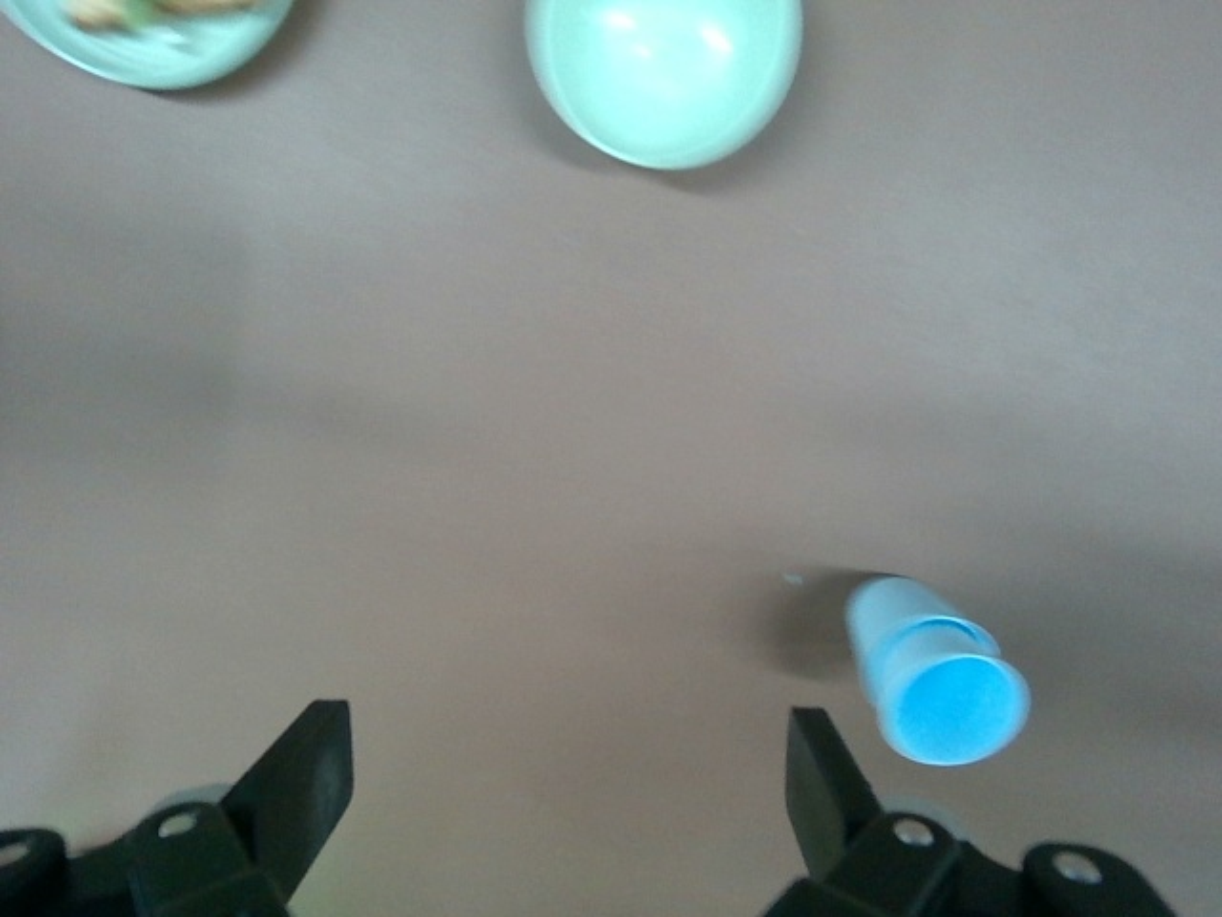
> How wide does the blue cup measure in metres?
0.08 metres
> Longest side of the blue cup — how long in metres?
0.13 metres
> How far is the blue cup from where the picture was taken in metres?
0.43 metres
